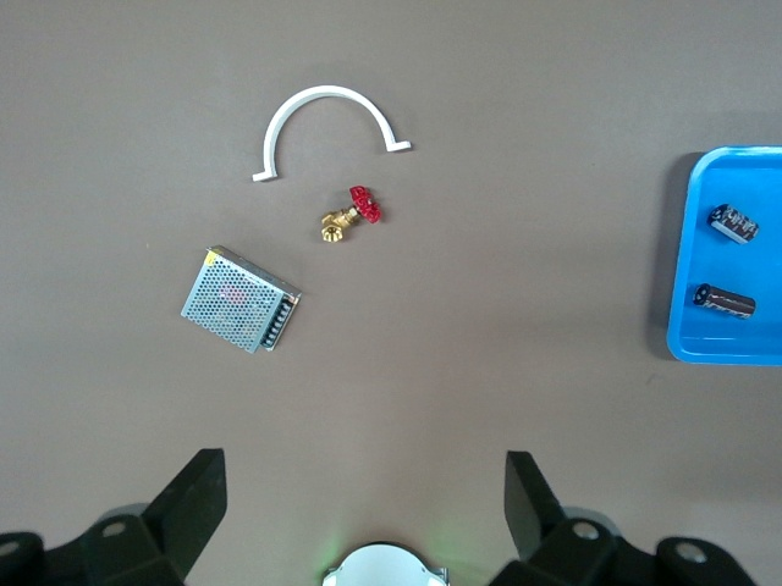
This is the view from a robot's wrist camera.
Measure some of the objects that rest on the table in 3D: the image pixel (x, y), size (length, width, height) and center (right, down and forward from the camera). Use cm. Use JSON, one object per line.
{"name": "white curved plastic handle", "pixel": [299, 99], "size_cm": [19.4, 9.5, 2.4], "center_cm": [-8.2, -20.3, 58.4]}
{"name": "brass valve with red handle", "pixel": [334, 224], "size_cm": [7.7, 4.8, 4.5], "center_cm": [-5.4, -9.8, 59.4]}
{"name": "metal power supply", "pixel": [232, 298], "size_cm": [12.8, 11.0, 3.7], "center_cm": [-19.5, 1.0, 63.3]}

